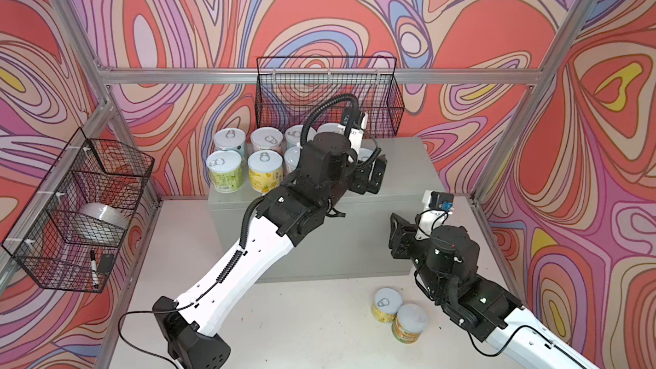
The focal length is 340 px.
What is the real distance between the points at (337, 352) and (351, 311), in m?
0.120
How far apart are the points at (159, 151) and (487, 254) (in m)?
1.126
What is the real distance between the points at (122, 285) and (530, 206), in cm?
126.1
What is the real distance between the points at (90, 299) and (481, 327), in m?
0.921
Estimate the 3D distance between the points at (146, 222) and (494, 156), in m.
1.236
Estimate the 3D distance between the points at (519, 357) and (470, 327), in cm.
7.2
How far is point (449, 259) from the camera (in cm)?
50.7
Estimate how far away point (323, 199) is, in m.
0.534
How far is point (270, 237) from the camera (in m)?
0.482
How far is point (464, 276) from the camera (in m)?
0.515
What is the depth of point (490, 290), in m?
0.522
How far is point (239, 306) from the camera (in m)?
0.961
